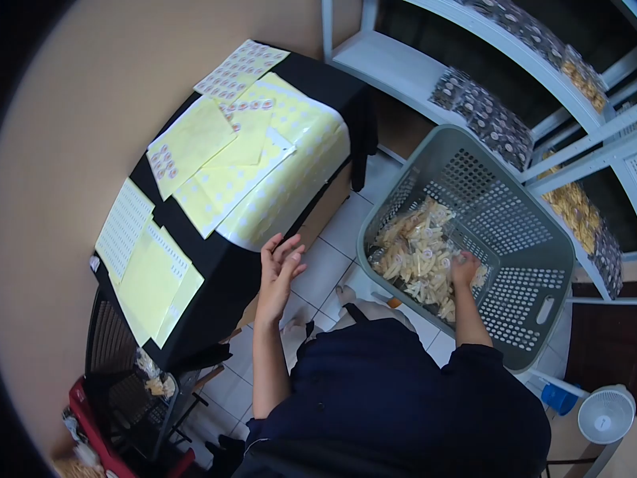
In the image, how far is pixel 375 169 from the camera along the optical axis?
120.0 cm

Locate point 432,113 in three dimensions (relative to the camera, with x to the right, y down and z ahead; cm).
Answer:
(38.6, -45.5, 72.0)

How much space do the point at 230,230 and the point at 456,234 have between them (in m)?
0.721

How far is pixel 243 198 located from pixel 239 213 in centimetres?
2.8

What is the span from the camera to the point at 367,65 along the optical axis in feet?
2.445

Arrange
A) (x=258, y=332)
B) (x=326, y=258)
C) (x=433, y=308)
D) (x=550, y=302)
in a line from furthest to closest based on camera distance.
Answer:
(x=326, y=258)
(x=433, y=308)
(x=550, y=302)
(x=258, y=332)

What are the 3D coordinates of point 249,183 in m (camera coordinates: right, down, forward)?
(-0.130, -0.103, 0.439)

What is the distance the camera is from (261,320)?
0.318m

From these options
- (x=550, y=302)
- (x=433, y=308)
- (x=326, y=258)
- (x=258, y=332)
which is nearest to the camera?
(x=258, y=332)

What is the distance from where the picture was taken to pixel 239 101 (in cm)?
48.2

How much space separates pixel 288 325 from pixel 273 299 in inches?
33.85

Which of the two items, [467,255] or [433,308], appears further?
[433,308]

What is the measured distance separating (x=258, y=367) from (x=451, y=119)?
2.977 ft

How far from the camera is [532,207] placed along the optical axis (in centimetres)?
47.3

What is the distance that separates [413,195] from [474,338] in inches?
22.05

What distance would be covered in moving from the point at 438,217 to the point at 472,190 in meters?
0.156

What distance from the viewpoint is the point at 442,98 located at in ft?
2.291

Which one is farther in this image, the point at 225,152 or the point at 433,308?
the point at 433,308

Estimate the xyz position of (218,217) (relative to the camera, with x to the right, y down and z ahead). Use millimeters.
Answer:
(-190, -41, 437)

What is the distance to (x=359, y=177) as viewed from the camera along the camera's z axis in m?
0.960

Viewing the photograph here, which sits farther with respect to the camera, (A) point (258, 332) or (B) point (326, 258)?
(B) point (326, 258)

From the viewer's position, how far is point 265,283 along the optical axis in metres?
0.336

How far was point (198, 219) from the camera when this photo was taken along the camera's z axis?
17.37 inches
